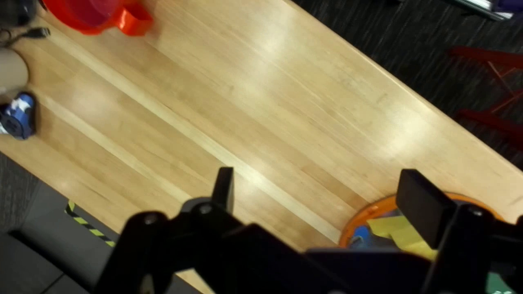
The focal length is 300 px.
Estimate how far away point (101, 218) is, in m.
0.667
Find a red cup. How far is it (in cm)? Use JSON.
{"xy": [90, 15], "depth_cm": 48.1}
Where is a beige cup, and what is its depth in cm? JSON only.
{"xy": [13, 67], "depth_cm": 54.3}
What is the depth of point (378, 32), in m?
1.274
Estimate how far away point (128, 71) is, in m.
0.531
